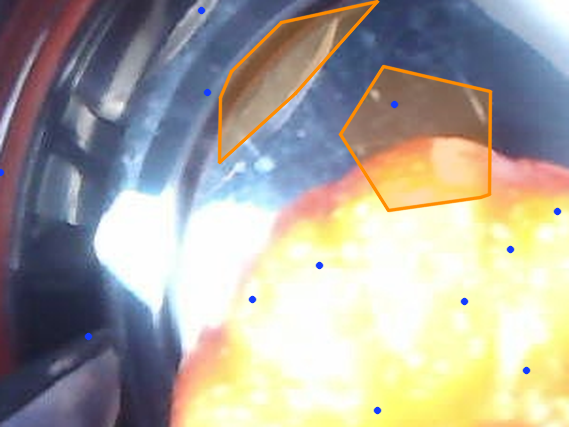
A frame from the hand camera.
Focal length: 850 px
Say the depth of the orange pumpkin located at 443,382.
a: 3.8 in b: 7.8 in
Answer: a
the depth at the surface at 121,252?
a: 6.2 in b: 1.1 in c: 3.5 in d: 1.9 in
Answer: a
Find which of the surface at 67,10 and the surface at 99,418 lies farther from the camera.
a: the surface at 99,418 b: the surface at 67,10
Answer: b
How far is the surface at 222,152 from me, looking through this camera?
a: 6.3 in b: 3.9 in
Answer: a
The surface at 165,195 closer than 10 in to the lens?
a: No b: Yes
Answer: b
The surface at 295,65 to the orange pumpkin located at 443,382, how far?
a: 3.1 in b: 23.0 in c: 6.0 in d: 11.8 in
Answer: a
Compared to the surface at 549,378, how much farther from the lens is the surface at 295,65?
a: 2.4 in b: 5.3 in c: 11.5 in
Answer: a
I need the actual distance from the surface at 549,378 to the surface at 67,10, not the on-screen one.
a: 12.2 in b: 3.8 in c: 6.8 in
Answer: b
